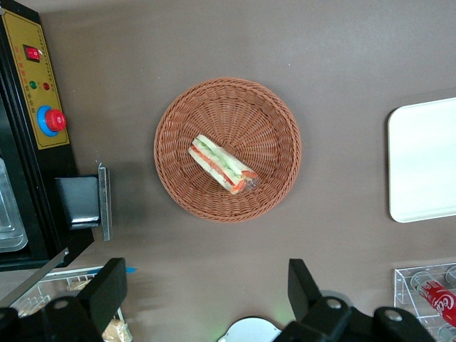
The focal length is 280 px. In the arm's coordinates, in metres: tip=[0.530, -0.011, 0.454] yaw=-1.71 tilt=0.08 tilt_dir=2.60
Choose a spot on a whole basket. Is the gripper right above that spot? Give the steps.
Whole basket: pixel (236, 112)
Spot straight below the gripper: (228, 155)
Error right in the image ≈ 0.017 m
Error up in the image ≈ 0.080 m
Image right, in the arm's axes = (cos(yaw), sin(yaw)) = (cos(-1.71), sin(-1.71)) = (-0.139, -0.990)
Image up, in the arm's axes = (-sin(yaw), cos(yaw)) = (0.990, -0.139)
Move = error right * image right + error up * image up = 0.017 * (-0.139, -0.990) + 0.080 * (0.990, -0.139) = (0.077, -0.028) m
New position = tip + move = (0.530, -0.011) + (0.077, -0.028) = (0.607, -0.039) m
Length of the move = sqrt(0.077^2 + (-0.028)^2) = 0.082 m
Lined up (within 0.02 m)? 0.082 >= 0.02, so no
